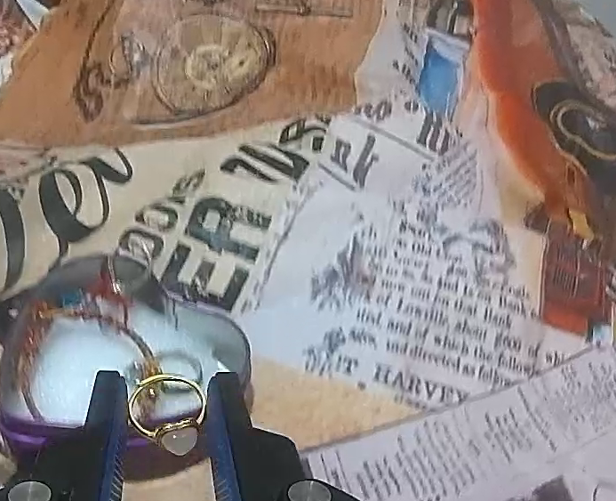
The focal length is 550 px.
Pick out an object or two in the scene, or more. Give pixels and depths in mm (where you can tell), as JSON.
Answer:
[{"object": "purple heart-shaped tin", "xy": [234, 349], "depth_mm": 216}, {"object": "pale stone", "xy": [167, 416]}]

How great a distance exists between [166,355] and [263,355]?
5.2 centimetres

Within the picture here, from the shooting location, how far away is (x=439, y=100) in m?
0.527

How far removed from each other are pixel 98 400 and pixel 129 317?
0.129m

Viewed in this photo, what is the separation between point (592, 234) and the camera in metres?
0.491

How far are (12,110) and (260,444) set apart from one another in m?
0.558

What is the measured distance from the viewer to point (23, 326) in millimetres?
202

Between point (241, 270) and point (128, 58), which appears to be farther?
point (128, 58)

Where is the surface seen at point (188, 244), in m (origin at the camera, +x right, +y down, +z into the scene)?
(-0.063, -0.003, 0.286)

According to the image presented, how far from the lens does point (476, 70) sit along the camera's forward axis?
592 millimetres

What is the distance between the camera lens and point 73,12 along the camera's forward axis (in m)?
0.565

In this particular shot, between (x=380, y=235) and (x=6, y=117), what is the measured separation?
43.9 cm

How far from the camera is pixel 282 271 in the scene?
28.7 cm

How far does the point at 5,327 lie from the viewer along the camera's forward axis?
24.0 centimetres

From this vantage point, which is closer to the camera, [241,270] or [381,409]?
[381,409]

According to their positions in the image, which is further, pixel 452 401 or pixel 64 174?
pixel 64 174

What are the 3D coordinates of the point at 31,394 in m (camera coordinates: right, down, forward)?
(-0.102, 0.055, 0.183)

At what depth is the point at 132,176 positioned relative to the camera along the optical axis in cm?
34.4
